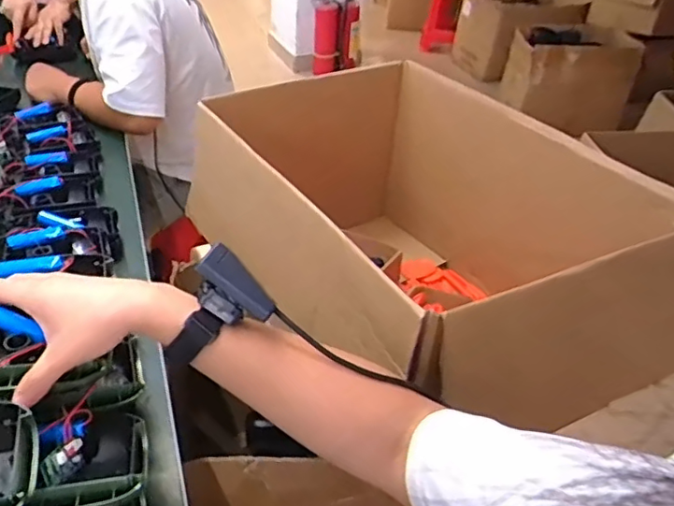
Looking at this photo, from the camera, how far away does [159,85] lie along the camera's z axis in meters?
1.112

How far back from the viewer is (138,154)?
4.361ft

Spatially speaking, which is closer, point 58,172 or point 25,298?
point 25,298

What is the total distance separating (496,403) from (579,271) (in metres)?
0.157

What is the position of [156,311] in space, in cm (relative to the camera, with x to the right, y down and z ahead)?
(-14.2, 4.6, 45.0)

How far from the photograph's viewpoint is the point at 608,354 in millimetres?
676

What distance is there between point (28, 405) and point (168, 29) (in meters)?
0.897

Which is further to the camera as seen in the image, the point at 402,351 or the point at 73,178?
the point at 73,178

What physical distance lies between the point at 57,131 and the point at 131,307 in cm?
73.3

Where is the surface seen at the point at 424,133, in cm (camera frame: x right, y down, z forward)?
(15.2, -21.1, 108.1)

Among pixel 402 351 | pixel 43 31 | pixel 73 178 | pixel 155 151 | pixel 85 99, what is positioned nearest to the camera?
pixel 402 351

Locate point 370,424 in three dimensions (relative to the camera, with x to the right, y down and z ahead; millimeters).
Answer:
(25, 133, 464)

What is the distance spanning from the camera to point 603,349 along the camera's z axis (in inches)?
26.38

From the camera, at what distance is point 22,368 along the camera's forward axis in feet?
1.553

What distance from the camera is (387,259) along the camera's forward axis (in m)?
1.032

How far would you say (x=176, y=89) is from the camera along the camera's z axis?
47.48 inches

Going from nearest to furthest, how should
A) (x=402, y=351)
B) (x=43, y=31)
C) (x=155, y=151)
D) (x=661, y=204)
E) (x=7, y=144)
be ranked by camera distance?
(x=402, y=351) → (x=661, y=204) → (x=7, y=144) → (x=155, y=151) → (x=43, y=31)

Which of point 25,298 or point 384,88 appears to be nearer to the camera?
point 25,298

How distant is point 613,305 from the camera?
2.124 feet

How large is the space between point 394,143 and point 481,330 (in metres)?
0.658

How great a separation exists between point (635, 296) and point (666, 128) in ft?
5.436

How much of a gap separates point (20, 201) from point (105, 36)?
14.99 inches

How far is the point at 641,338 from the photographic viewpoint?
68.5cm
